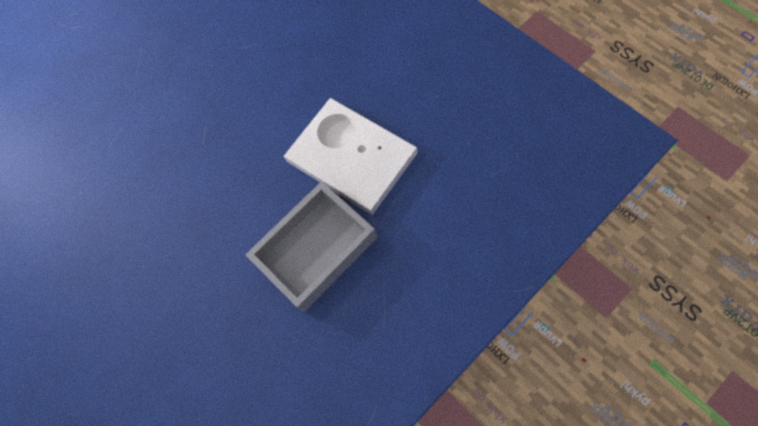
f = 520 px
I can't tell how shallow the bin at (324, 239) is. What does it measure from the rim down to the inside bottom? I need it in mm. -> 19
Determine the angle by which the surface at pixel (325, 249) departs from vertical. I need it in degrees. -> 90
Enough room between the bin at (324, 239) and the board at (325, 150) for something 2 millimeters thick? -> yes
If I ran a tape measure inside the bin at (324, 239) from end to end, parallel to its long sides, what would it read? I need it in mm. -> 80
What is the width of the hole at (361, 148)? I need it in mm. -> 8
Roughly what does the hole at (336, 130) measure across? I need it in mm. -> 37
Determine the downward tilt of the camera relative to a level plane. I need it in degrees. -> 69
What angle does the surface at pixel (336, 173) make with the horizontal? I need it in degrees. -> 0
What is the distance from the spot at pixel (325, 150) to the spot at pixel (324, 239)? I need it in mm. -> 85
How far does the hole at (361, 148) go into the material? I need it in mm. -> 5
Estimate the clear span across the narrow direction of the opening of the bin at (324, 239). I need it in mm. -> 55
